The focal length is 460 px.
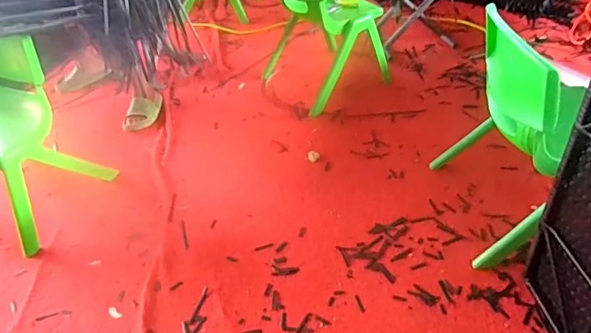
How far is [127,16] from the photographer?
1219 millimetres

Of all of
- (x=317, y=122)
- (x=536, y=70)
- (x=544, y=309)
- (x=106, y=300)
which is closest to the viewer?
(x=536, y=70)

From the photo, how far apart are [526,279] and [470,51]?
1113 millimetres

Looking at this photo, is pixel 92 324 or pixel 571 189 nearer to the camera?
pixel 571 189

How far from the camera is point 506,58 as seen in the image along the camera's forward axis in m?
0.925

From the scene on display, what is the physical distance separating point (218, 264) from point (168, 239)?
0.570ft

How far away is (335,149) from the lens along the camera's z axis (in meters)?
1.489

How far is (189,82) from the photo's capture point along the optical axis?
191.3cm

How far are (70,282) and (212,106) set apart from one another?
0.798 meters

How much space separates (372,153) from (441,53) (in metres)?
0.724

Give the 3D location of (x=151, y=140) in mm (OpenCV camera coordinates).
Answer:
(-492, -88, 1601)

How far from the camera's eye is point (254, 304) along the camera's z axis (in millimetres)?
1077

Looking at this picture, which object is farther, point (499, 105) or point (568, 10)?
point (568, 10)

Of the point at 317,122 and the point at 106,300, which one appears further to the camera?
the point at 317,122

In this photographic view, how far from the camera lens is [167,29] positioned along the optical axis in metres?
1.342

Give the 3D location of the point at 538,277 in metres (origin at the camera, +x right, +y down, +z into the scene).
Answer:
(0.547, 0.248, 1.020)

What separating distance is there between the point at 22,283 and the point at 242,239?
56.4cm

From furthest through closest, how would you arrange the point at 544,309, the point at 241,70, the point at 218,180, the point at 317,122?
the point at 241,70 → the point at 317,122 → the point at 218,180 → the point at 544,309

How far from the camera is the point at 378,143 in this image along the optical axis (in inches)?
58.95

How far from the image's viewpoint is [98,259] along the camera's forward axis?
1.232m

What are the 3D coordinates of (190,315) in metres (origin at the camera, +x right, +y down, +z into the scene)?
(-0.242, 0.344, 1.075)

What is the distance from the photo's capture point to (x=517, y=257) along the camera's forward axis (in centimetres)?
106.9

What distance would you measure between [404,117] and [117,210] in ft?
3.188
